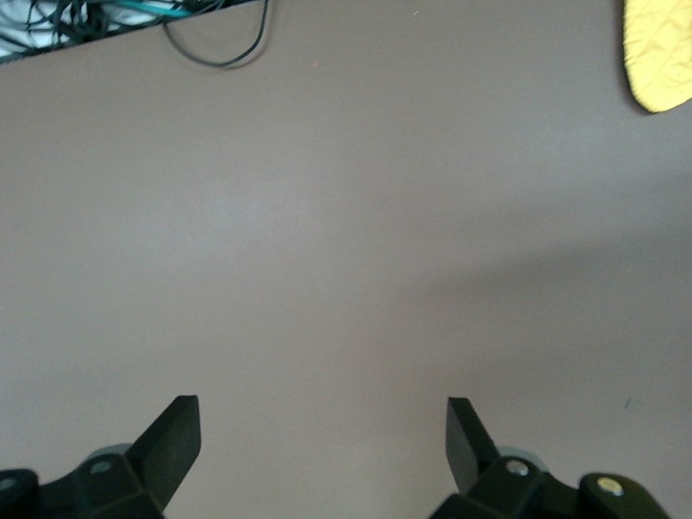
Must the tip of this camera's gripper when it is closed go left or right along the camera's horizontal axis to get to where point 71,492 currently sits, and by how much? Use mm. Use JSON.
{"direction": "left", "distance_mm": 55}

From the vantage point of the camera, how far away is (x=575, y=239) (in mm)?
604

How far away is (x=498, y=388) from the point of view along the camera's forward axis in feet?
2.084

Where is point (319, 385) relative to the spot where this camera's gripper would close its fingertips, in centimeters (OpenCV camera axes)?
(-3.6, 12.5, 48.4)

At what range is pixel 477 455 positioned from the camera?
0.379 ft

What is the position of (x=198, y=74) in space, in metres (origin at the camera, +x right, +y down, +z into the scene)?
(-0.219, -0.275, 0.603)

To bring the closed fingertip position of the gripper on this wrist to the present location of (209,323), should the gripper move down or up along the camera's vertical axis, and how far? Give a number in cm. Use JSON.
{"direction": "down", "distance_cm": 3.0}

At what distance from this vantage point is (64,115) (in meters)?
0.619

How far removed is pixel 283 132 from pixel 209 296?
27.1 centimetres

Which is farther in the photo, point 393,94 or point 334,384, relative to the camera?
point 334,384

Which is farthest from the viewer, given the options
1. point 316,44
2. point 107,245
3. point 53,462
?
point 53,462

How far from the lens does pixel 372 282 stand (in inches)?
24.57

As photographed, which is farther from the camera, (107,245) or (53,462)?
(53,462)

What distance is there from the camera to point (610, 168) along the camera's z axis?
23.21 inches

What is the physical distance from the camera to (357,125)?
0.600m

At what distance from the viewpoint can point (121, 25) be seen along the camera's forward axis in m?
0.599

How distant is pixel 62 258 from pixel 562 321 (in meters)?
0.769

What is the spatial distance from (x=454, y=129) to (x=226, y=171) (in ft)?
1.103

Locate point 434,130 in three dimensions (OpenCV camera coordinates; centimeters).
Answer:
(12.1, -19.1, 59.6)

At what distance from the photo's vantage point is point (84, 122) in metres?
0.619

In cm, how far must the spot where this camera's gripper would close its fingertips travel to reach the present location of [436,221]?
48.2

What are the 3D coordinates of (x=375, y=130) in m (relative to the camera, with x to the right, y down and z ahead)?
(0.038, -0.192, 0.600)

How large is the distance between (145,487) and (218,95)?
1.951ft

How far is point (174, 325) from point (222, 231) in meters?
0.167

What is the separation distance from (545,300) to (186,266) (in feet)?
1.772

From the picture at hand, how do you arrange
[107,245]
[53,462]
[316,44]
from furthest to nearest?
1. [53,462]
2. [107,245]
3. [316,44]
